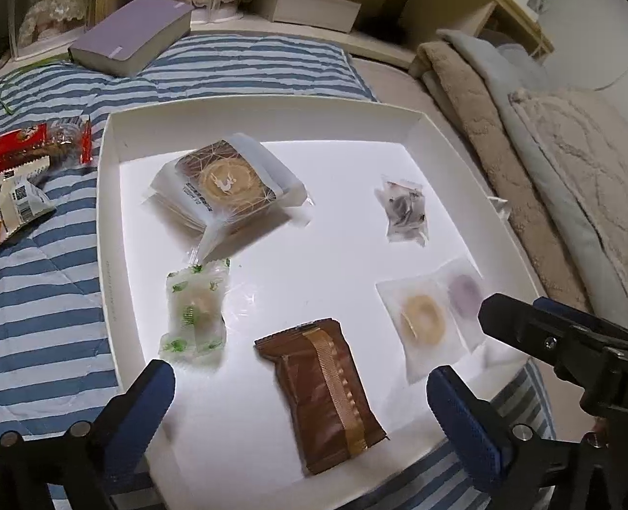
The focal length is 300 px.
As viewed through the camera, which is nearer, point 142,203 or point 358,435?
point 358,435

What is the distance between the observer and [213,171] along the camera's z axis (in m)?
0.182

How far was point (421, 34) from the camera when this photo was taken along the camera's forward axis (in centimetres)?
57.0

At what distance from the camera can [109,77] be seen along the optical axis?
0.230m

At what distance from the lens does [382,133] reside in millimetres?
297

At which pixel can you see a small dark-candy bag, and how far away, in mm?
[402, 209], 254 mm

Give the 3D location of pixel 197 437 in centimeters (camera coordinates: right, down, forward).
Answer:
(-6.0, 9.3, 13.3)

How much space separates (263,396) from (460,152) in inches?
17.14

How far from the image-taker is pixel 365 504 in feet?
0.446

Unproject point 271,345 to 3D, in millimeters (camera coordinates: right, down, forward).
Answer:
(-23, 49, 166)

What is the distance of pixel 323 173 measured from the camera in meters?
0.255

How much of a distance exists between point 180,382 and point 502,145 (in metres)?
0.488

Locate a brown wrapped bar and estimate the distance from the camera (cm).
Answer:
(321, 393), 15.5 cm

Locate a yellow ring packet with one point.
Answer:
(422, 322)

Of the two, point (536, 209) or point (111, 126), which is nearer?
point (111, 126)

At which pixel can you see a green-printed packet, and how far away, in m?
[197, 312], 0.157 m

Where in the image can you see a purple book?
(133,33)

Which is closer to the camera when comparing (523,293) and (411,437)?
(411,437)

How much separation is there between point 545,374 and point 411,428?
22.1cm

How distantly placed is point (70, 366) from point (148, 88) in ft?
0.832

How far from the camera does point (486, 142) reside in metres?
0.401

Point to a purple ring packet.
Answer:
(466, 290)

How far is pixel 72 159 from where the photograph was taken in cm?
17.7
